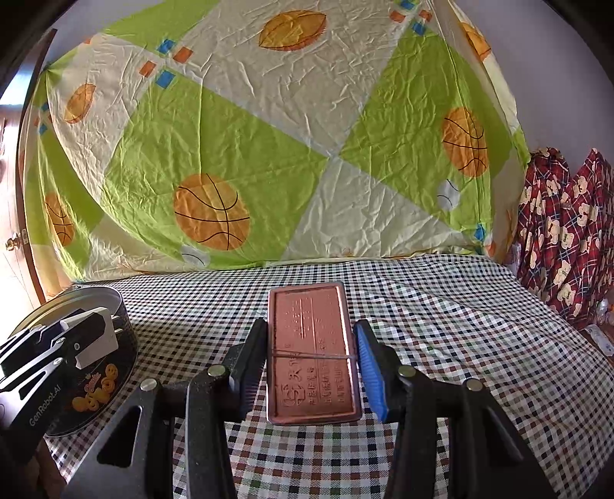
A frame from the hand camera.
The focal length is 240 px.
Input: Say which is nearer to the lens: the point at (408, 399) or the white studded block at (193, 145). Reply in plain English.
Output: I'd need a view that shows the white studded block, and this one doesn't.
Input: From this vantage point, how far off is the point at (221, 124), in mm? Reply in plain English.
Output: I'd say 357 millimetres.
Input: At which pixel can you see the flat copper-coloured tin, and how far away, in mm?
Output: (312, 357), 104 millimetres
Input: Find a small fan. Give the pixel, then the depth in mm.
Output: The camera can't see the small fan from here.
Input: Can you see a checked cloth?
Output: Yes.
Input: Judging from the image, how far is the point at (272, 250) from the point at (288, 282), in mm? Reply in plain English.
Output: I'd say 86 millimetres.
